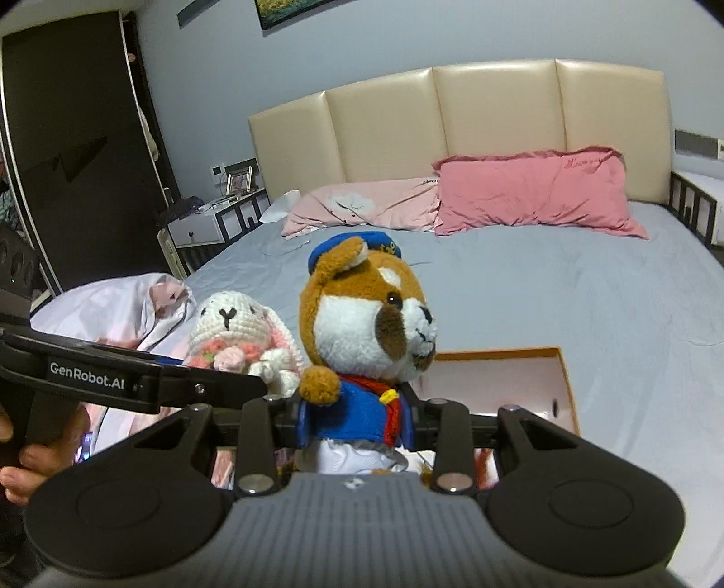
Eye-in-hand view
Estimate how far point column 609, row 103 lies from point column 221, row 561 in the physical scene. Measure in cm. Answer: approx. 142.9cm
Am I right that point column 195, row 295 is closer to the camera than point column 357, row 389, or not? Answer yes or no. Answer: no
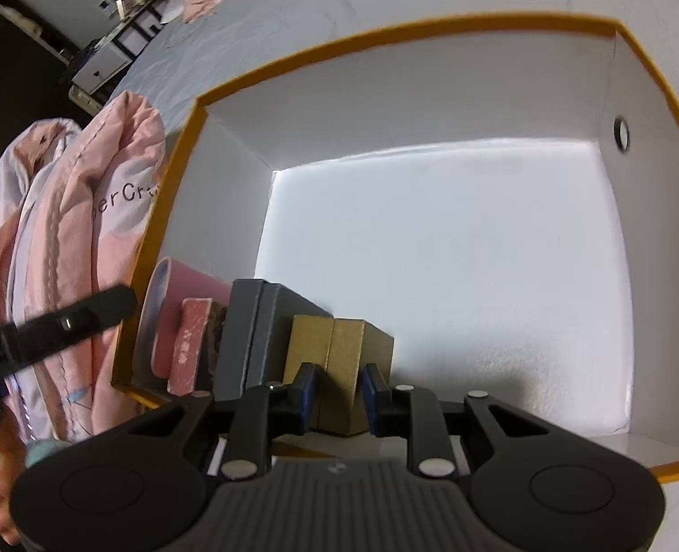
Estimate how far point column 530, row 213 lies from point column 404, row 9 in the physical scene. Measure in cm. Answer: approx. 36.8cm
Am I right that point column 366, row 230 is closer to the camera than point column 437, row 421, or not? Answer yes or no. Answer: no
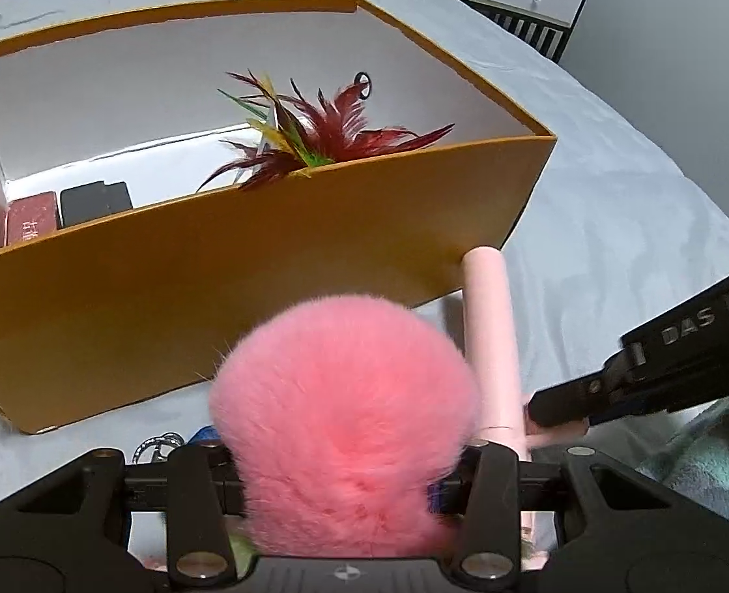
Estimate how far point column 558, row 39 lies from point column 21, row 433 in the physical scene. Measure in cm. Answer: approx. 170.4cm
Am I right that point column 558, row 39 is closer to the camera than point column 483, row 104, or not? Answer yes or no. Answer: no
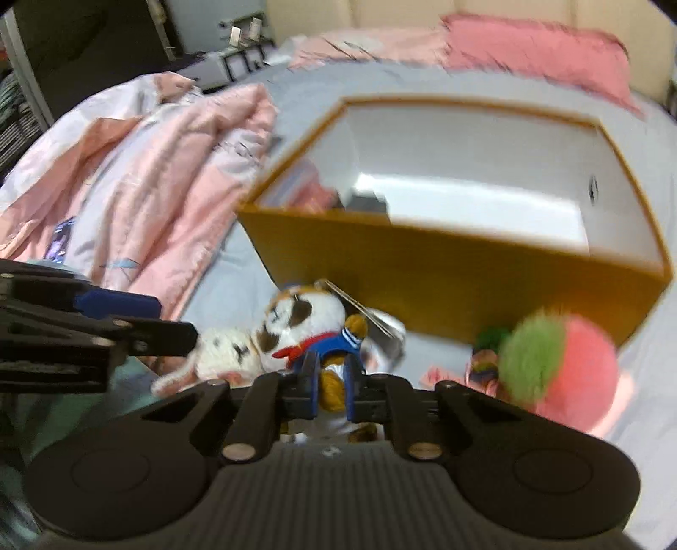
Estimate how far point column 502, row 383 lies from point column 362, row 257 in the physical scene. Measure in cm. Answer: approx. 12.1cm
Am I right that point column 362, row 257 is closer to the camera than point column 276, row 39, or not? Answer yes or no. Answer: yes
